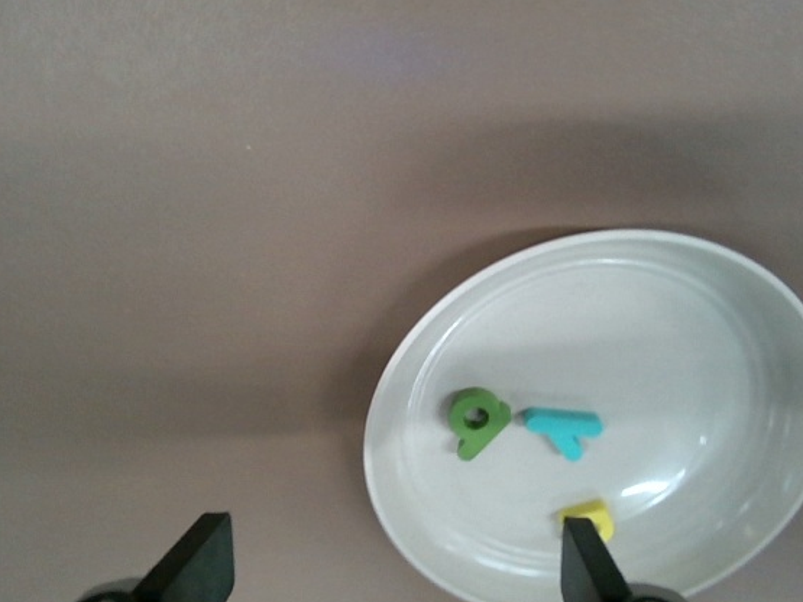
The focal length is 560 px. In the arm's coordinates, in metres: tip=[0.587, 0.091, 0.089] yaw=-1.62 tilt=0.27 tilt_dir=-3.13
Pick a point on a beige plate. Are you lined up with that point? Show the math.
Beige plate: at (754, 310)
Where the gripper would land: (408, 396)
Offset right in the picture ≈ 0.140 m
Offset up in the picture ≈ 0.037 m
Picture right, in the arm's axes = (cos(yaw), sin(yaw)) = (cos(-1.62), sin(-1.62)) = (-0.049, -0.999)
Picture up, in the arm's axes = (-sin(yaw), cos(yaw)) = (0.999, -0.049)
Move = offset right · picture right + offset up · picture up = 0.140 · (-0.049, -0.999) + 0.037 · (0.999, -0.049) = (0.030, -0.142) m
Target = tip + move = (0.587, 0.091) + (0.030, -0.142) = (0.617, -0.051) m
Distance to move = √(0.030² + (-0.142)²) = 0.145 m
Lined up (within 0.02 m)? 0.145 ≥ 0.02, so no
